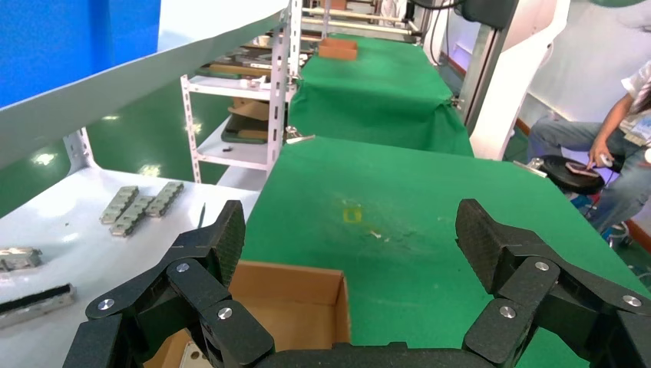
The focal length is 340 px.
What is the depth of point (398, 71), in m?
1.442
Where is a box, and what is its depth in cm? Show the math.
Position in the image: (335, 49)
Opposite edges: (318, 46), (357, 51)
Span in the image = √((357 − 318)² + (51 − 46)²) = 39 px
Real span ≈ 17.4 cm
Depth = focal length × real span / span in the image = 340 × 17.4 / 39 = 151.7 cm
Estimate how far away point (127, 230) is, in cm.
61.6
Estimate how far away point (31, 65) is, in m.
0.142
